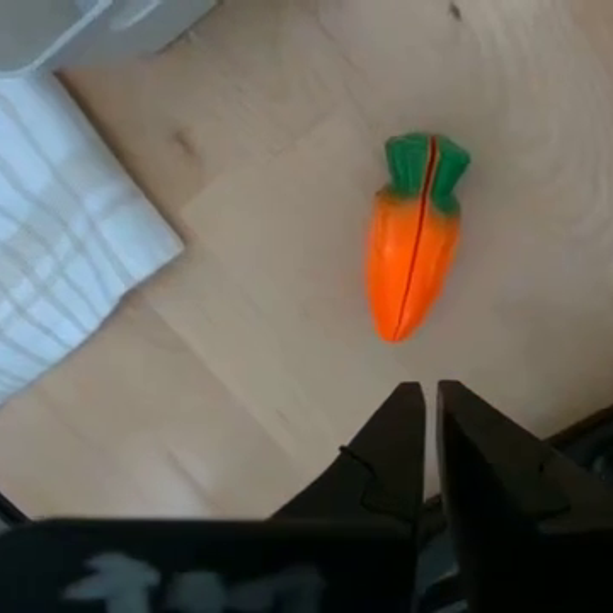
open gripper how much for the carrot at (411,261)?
0.035 m
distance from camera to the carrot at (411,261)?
0.217 m
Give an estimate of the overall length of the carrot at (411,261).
0.085 m
